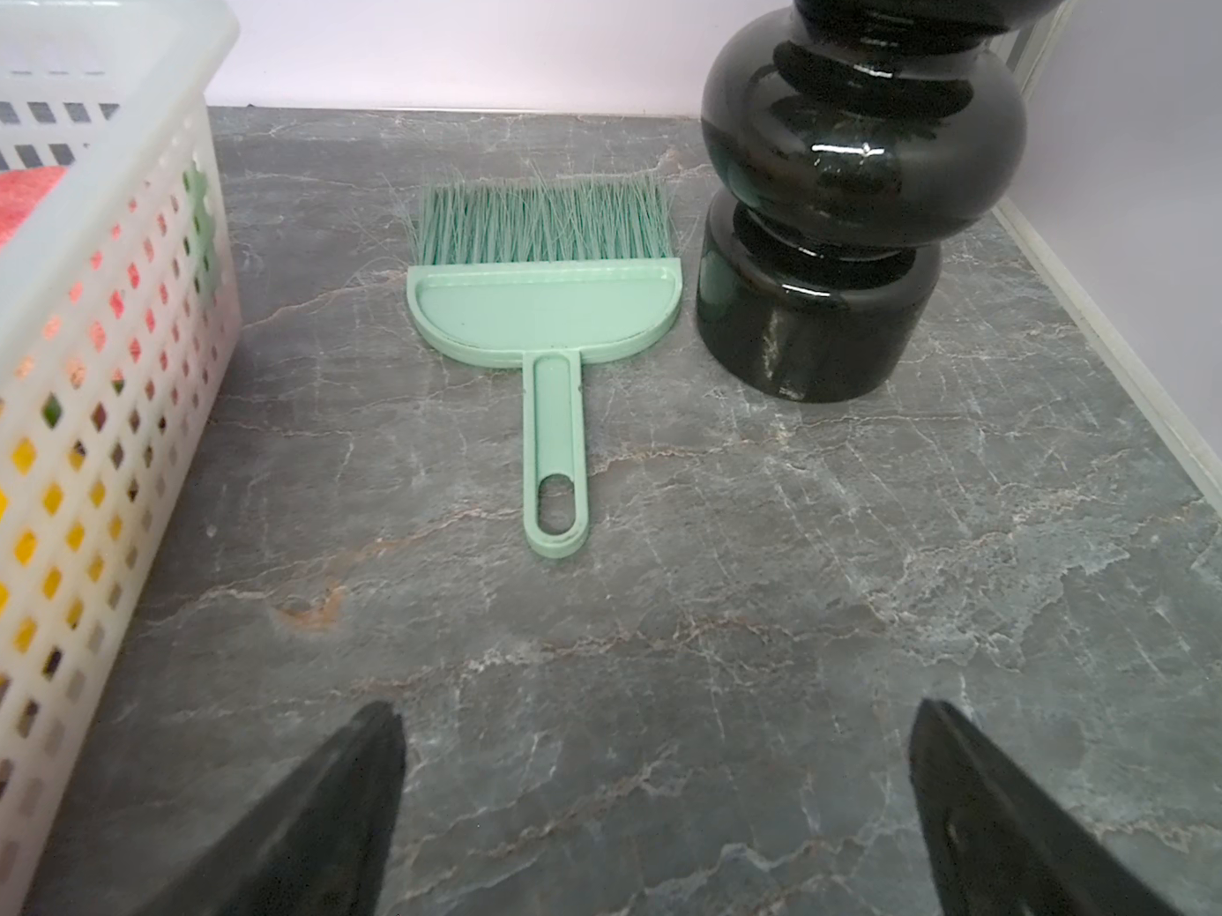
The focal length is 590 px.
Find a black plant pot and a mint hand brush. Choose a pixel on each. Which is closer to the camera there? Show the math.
Black plant pot: pixel (862, 107), depth: about 16.6 cm
Mint hand brush: pixel (545, 277), depth: about 26.5 cm
Comparison: 16.6 < 26.5
Answer: black plant pot
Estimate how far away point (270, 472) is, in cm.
20.0
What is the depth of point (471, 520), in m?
0.195
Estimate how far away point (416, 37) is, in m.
0.362
